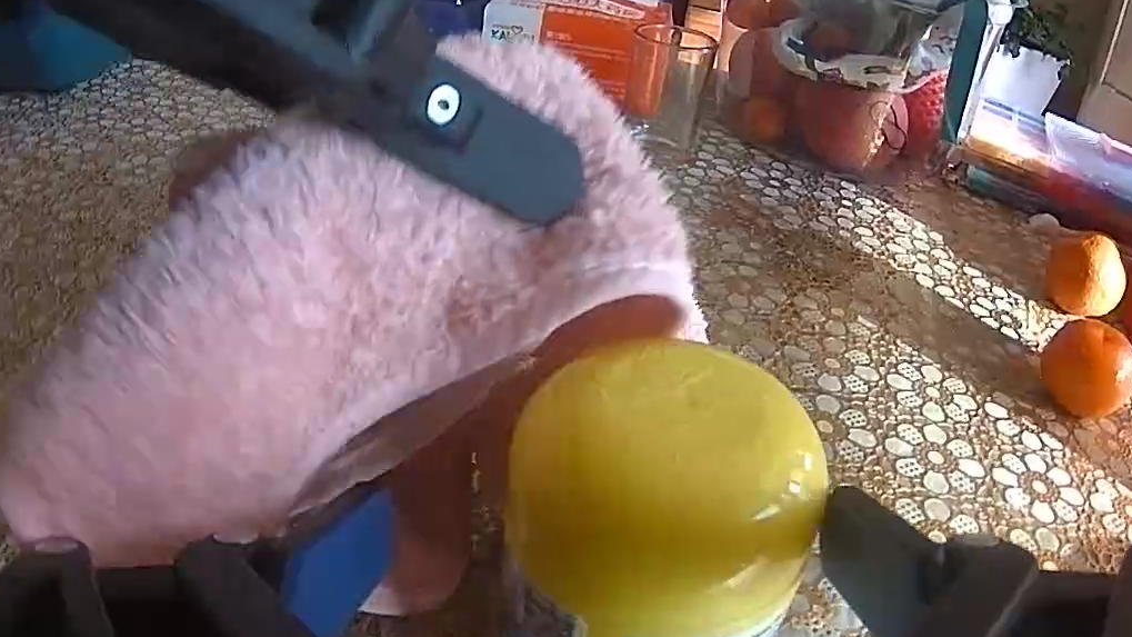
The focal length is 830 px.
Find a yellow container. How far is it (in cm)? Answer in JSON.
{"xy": [664, 470], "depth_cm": 12.1}
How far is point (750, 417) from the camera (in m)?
0.128
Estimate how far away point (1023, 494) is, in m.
0.309
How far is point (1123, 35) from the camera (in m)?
1.459
